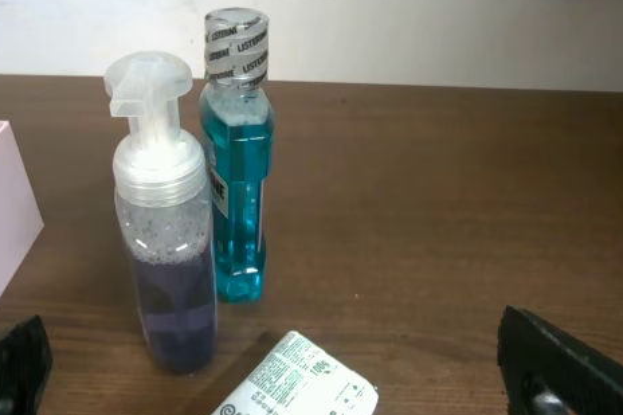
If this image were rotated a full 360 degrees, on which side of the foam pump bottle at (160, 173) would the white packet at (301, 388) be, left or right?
right
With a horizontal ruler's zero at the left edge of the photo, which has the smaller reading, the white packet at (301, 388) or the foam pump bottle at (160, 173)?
the foam pump bottle
